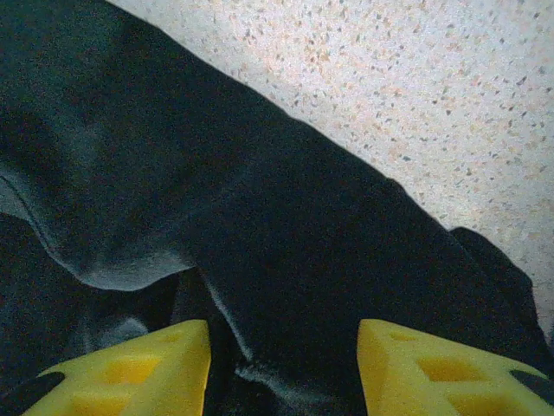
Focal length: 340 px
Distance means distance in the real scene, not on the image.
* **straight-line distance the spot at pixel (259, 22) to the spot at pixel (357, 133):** 8.4 cm.
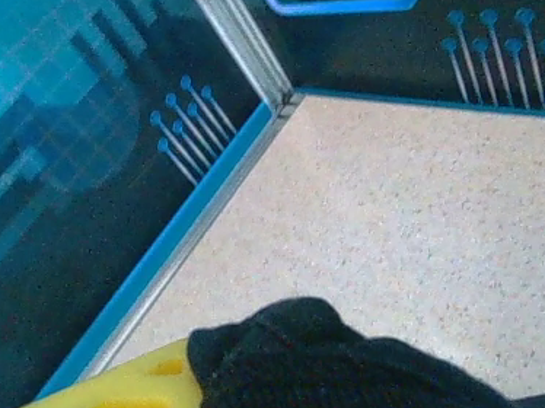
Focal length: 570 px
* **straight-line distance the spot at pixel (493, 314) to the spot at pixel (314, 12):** 44.1 cm.
